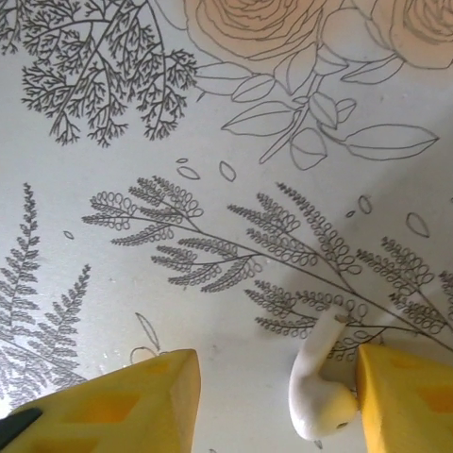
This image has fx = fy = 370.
### What's the move from fingertips to the earbud at (322, 405), per gripper axis (inches)?
right 0.4 inches, then down 0.4 inches, then back 0.2 inches

